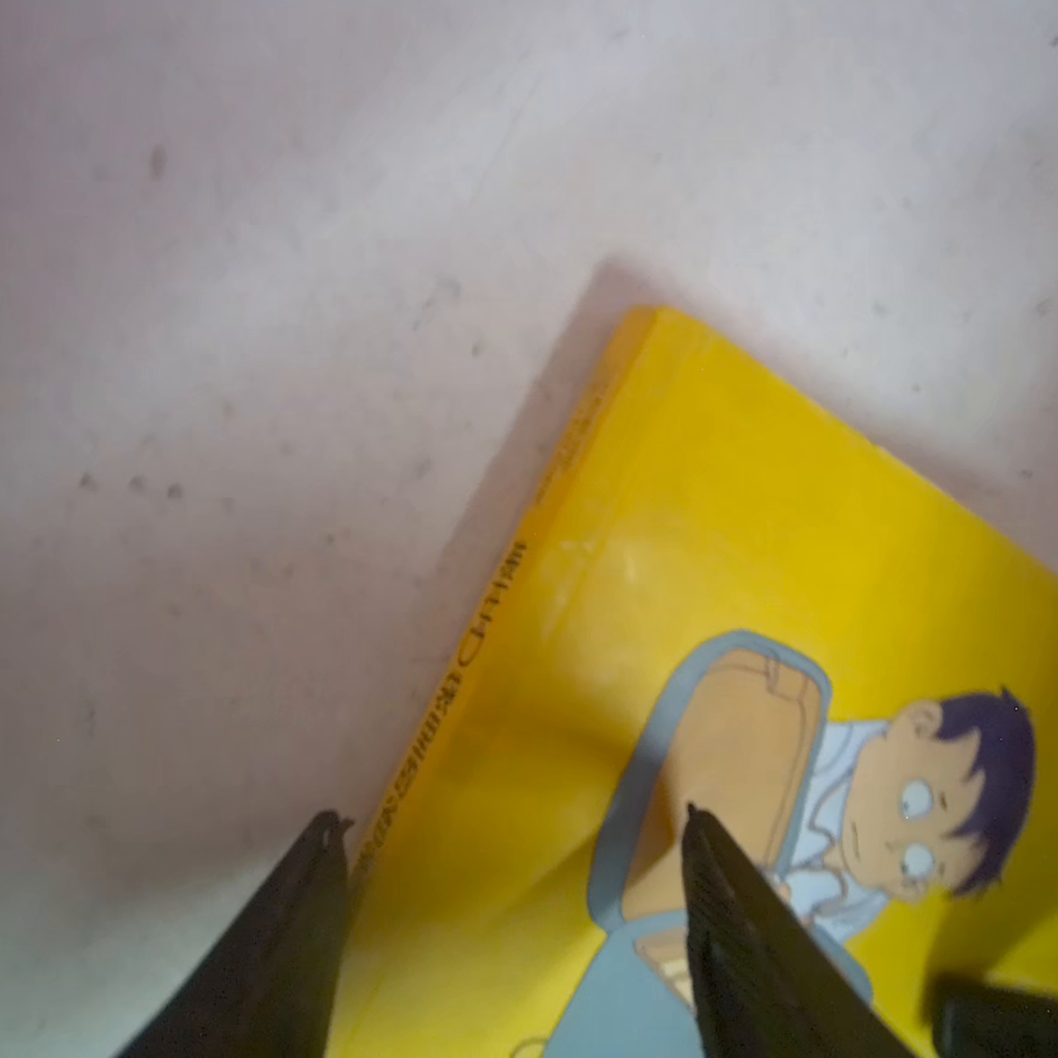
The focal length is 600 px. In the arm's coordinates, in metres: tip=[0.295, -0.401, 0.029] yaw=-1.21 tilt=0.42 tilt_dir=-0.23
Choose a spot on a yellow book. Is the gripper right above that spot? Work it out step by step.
Yellow book: pixel (812, 559)
Going straight down, the gripper lands at: (511, 850)
Gap right in the picture ≈ 0.051 m
Gap up in the picture ≈ 0.042 m
Picture right, in the arm's axes = (cos(yaw), sin(yaw)) = (cos(-1.21), sin(-1.21)) = (0.353, -0.936)
Picture up, in the arm's axes = (-sin(yaw), cos(yaw)) = (0.936, 0.353)
Move = gap right * picture right + gap up * picture up = 0.051 * (0.353, -0.936) + 0.042 * (0.936, 0.353) = (0.057, -0.033) m
Target = tip + move = (0.295, -0.401) + (0.057, -0.033) = (0.352, -0.434) m
Distance to move = sqrt(0.057^2 + (-0.033)^2) = 0.066 m
Lined up (within 0.02 m)? 0.066 >= 0.02, so no
